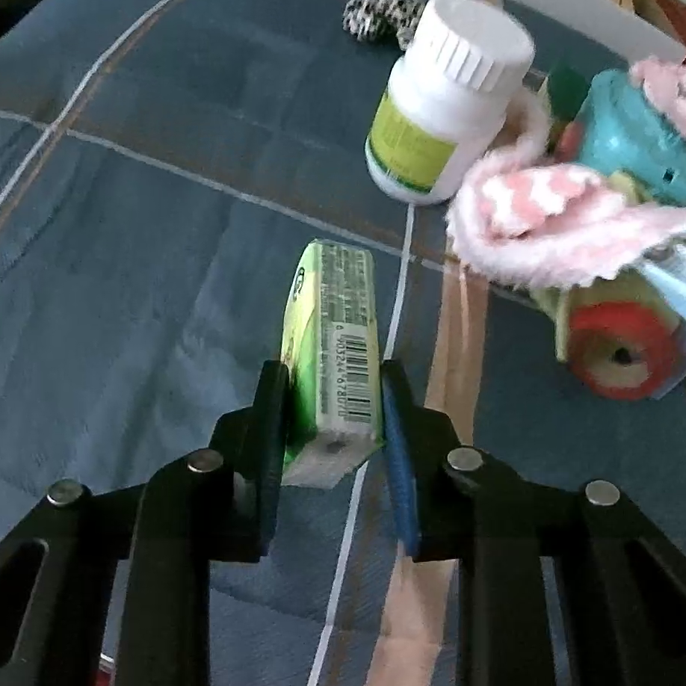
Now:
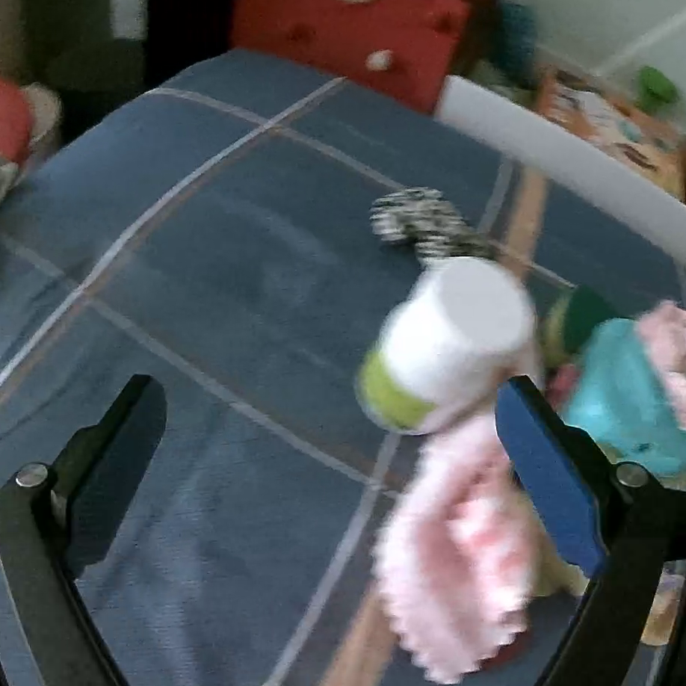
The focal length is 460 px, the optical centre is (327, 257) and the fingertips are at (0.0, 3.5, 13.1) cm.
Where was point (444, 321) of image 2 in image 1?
[456, 35]
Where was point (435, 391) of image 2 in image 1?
[454, 123]
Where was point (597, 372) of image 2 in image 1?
[606, 109]
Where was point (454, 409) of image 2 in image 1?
[476, 148]
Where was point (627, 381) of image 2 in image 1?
[637, 113]
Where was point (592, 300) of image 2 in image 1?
[573, 77]
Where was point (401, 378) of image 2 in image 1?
[415, 120]
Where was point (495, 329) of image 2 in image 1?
[508, 42]
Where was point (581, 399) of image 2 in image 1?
[596, 134]
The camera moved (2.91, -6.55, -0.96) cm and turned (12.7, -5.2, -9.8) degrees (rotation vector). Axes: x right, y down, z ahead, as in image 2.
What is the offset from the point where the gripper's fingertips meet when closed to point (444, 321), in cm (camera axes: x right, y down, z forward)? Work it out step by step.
Same point in image 1: (456, 35)
Lens distortion: too large to triangulate
Depth ≈ 17.8 cm
Right of the camera ≈ 4.7 cm
Down from the camera ≈ 2.6 cm
From the fingertips = (right, down, depth) − fingertips = (4.7, 2.6, 17.8) − (0.0, 3.5, 13.1) = (4.7, -0.9, 4.7) cm
Between the fingers? no
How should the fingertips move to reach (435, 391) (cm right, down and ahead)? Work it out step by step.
Same point in image 1: (454, 123)
Lens distortion: too large to triangulate
Depth ≈ 20.0 cm
Right of the camera ≈ 4.9 cm
Down from the camera ≈ 6.1 cm
From the fingertips = (right, down, depth) − fingertips = (4.9, 6.1, 20.0) − (0.0, 3.5, 13.1) = (4.9, 2.6, 6.9) cm
Between the fingers? no
